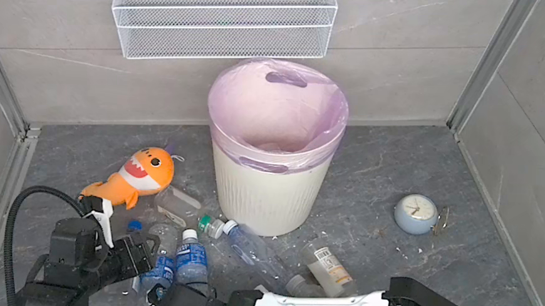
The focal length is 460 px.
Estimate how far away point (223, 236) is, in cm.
100.1
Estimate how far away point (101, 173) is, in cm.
112.5
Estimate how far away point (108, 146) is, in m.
1.18
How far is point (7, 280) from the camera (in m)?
0.57
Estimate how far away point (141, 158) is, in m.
1.04
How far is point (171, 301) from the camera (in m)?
0.64
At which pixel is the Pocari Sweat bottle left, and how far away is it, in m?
(162, 273), 0.892 m
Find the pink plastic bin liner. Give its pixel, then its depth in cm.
(280, 116), 101.7 cm
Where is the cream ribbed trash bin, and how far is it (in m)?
(252, 200), 0.904 m
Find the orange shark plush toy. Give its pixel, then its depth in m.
(147, 171), 1.017 m
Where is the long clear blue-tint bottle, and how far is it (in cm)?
(248, 244), 94.5 cm
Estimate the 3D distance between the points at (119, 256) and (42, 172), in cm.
50.6
